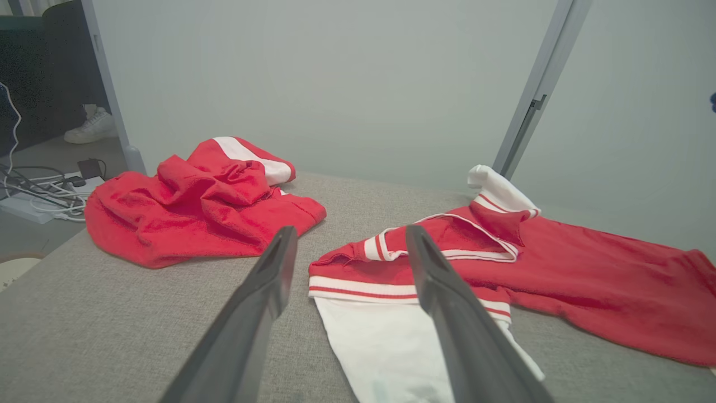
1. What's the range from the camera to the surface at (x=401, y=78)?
59.3 cm
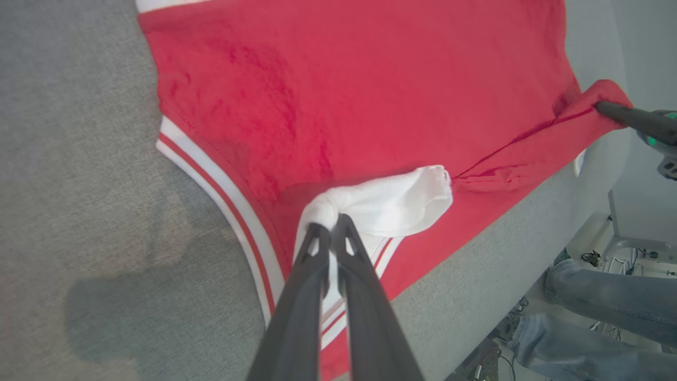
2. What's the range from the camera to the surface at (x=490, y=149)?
22.9 cm
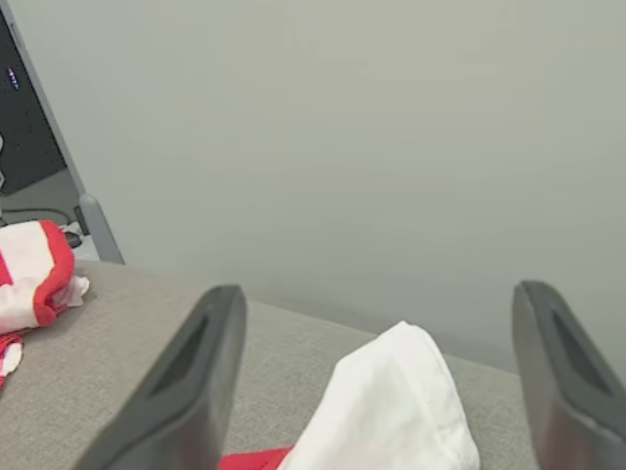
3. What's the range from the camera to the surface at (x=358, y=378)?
27.8 cm
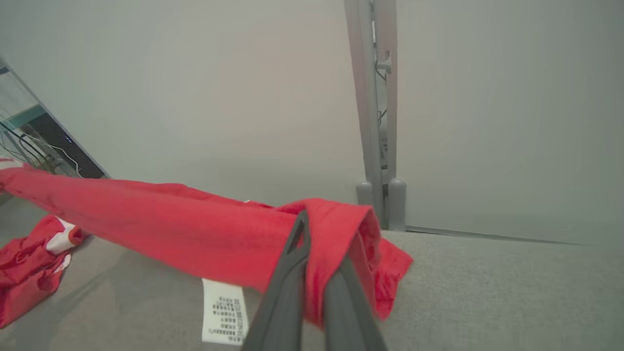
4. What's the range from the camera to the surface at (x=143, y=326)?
25.0 cm
